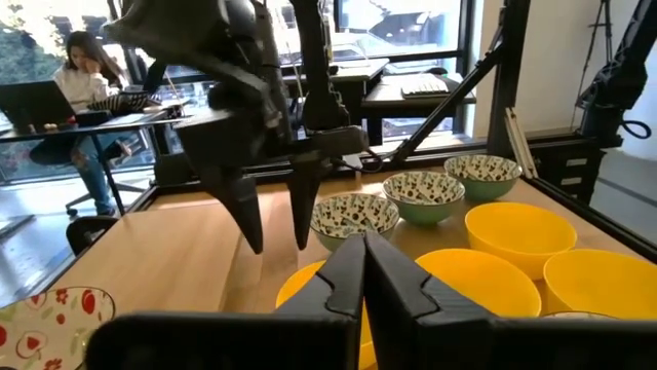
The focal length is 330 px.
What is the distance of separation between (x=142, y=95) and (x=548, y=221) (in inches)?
86.62

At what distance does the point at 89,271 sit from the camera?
0.385m

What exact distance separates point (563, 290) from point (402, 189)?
0.268m

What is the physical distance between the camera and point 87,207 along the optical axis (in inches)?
98.26

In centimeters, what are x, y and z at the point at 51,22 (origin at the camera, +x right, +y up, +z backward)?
(-219.9, 130.6, -259.0)

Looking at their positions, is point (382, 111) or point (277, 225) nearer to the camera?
point (277, 225)

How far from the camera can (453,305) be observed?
0.060m

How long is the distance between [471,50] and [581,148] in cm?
264.9

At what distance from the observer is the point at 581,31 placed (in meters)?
2.635

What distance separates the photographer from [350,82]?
1099 mm

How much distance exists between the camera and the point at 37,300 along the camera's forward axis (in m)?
0.255

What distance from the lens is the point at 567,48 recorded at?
2.658 metres

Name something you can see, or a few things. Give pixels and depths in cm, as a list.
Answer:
- person [88, 93]: 207.0 cm

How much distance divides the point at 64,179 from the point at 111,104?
167.1 centimetres

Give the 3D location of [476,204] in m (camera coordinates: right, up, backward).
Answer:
(0.239, -0.026, -0.546)

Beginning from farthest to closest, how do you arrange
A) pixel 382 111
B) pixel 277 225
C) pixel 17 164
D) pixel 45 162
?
pixel 17 164, pixel 45 162, pixel 382 111, pixel 277 225

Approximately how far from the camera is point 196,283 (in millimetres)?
351
